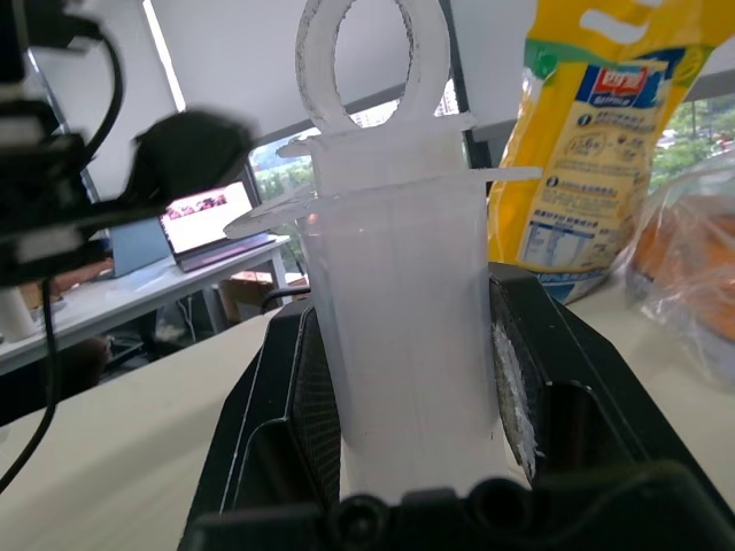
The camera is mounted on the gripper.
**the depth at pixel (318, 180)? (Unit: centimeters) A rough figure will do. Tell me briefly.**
The range from the camera to pixel (318, 180) is 7 centimeters.

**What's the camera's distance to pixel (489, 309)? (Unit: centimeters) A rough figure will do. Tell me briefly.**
The depth of pixel (489, 309) is 8 centimeters.

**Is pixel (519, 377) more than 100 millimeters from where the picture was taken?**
no

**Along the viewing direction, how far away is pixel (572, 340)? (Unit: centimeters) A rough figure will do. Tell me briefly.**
Pixel (572, 340) sits 6 centimeters from the camera.

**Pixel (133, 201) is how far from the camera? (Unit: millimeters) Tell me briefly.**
The distance from the camera to pixel (133, 201) is 179 millimeters.

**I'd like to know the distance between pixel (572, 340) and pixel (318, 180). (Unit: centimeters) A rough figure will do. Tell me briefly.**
The real-world distance between pixel (572, 340) and pixel (318, 180) is approximately 5 centimeters.

